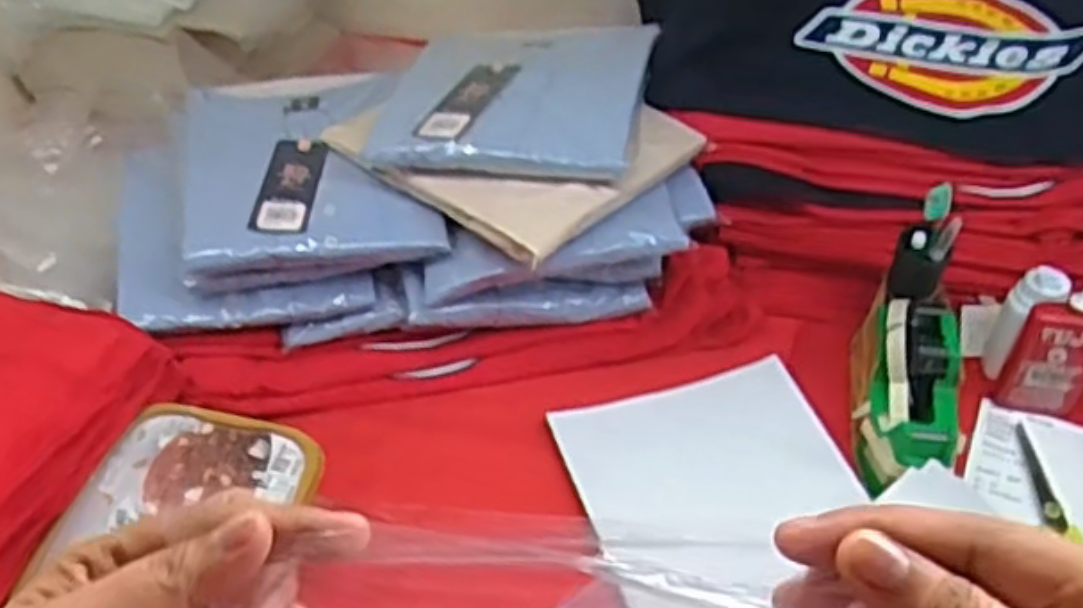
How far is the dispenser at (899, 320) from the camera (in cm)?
79.3
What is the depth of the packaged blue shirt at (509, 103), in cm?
88.0
